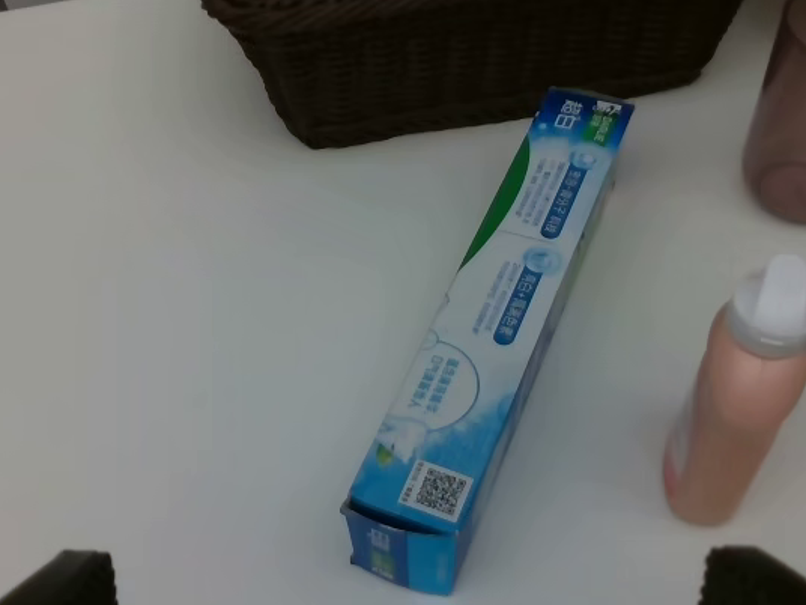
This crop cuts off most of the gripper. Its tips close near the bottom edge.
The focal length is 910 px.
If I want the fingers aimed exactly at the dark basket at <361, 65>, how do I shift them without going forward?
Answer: Correction is 1.3 cm left and 3.1 cm up.
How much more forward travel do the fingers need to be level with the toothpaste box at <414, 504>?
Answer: Something like 16.4 cm.
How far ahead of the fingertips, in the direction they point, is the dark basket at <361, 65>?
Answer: Approximately 36.6 cm.
